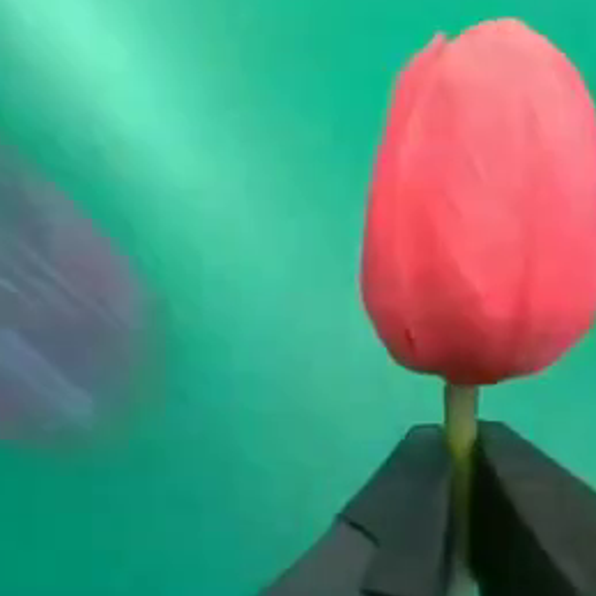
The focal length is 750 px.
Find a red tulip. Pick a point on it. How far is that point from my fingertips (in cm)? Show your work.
Where the fingertips would meet: pixel (460, 465), depth ≈ 10.9 cm
Red tulip: pixel (486, 256), depth ≈ 9.0 cm
Ahead = object depth - fingertip depth = 9.0 - 10.9 = -1.9 cm
Right of the fingertips ≈ 0.1 cm
Down from the fingertips ≈ -2.8 cm
Total distance = √(ahead² + right² + down²) = √((-1.9)² + 0.1² + (-2.8)²) = 3.4 cm
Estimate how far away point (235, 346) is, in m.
0.23
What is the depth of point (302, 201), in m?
0.25
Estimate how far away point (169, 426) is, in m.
0.22
